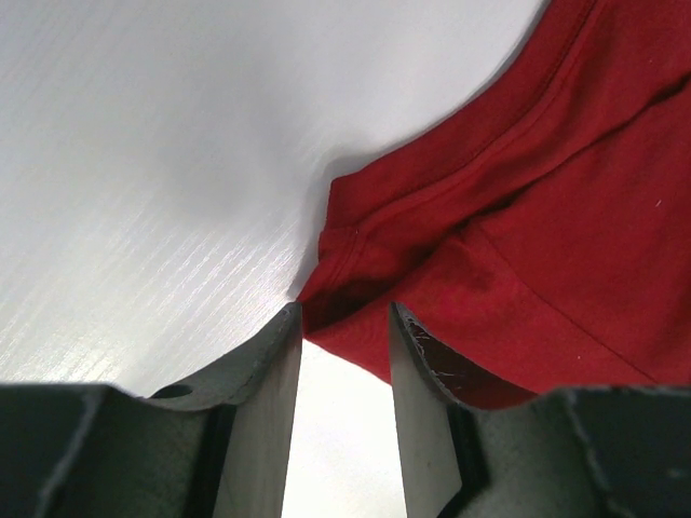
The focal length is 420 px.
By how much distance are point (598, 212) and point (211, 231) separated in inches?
6.92

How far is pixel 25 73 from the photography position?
13.4 centimetres

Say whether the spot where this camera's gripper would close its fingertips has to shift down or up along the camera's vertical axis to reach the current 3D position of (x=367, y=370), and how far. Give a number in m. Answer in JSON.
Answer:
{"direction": "down", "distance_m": 0.034}

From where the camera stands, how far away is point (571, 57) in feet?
0.542

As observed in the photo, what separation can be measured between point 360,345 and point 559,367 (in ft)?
0.391

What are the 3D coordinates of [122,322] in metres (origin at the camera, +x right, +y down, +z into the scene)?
(-0.093, 0.027, 0.168)

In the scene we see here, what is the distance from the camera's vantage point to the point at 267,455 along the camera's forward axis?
8.4 cm

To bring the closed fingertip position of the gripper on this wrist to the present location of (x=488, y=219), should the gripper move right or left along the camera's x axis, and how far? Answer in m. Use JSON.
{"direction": "right", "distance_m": 0.061}

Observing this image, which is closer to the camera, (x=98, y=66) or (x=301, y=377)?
(x=98, y=66)

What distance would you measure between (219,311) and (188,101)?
83 millimetres

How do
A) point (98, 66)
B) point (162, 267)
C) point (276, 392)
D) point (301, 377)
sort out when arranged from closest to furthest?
1. point (276, 392)
2. point (98, 66)
3. point (162, 267)
4. point (301, 377)

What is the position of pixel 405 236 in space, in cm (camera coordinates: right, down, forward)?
(2.3, -0.8, 17.7)

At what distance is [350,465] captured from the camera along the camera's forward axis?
22.3 cm

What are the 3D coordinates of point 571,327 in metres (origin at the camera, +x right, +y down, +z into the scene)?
(0.117, 0.038, 0.217)

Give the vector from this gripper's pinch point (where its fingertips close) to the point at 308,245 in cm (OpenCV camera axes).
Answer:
(-1.5, -2.2, 2.4)

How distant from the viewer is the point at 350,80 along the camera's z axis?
155mm

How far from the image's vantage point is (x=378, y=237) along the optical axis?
17.4 centimetres

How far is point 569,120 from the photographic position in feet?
0.575

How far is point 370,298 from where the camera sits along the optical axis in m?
0.177

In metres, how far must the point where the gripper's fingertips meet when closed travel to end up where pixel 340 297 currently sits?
0.026

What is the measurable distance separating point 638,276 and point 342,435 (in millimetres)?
177

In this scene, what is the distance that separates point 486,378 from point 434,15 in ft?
0.440

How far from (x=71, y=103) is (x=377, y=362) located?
15.1cm

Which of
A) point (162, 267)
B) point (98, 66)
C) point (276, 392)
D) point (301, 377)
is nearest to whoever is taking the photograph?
point (276, 392)

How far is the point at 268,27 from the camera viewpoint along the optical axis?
14.3 cm

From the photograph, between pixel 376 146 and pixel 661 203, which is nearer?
pixel 376 146

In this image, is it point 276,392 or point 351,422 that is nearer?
point 276,392
